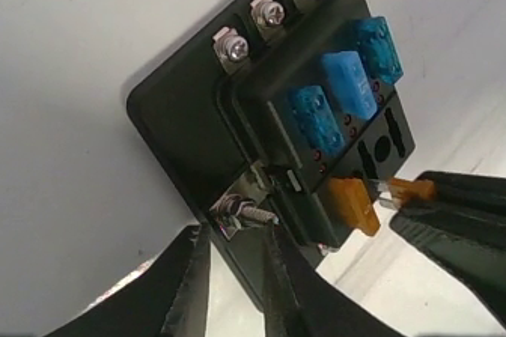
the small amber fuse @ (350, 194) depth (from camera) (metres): 0.15
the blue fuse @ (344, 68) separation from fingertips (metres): 0.05
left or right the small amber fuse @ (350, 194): right
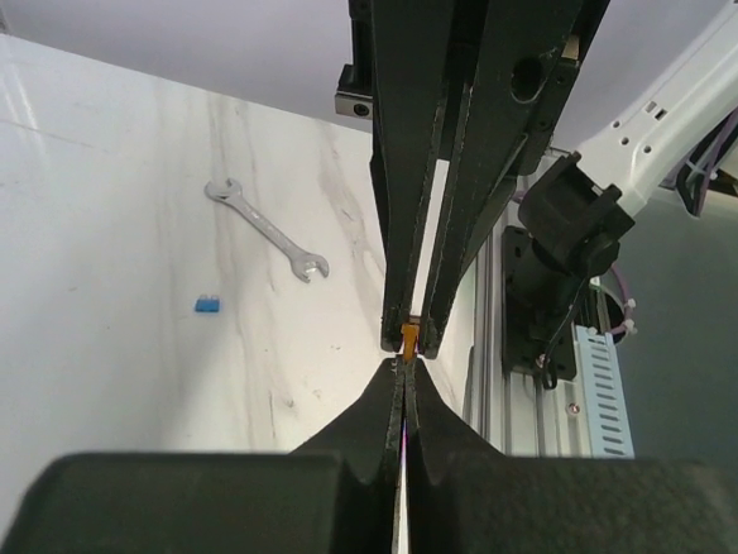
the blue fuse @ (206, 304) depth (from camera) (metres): 0.41
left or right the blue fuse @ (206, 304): left
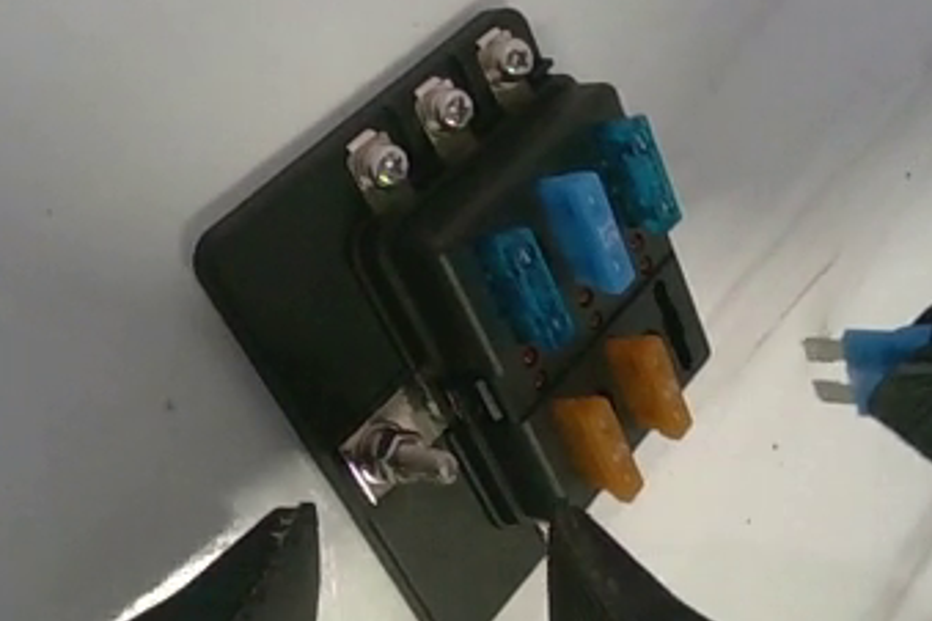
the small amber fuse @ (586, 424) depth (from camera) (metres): 0.16
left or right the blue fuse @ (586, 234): right
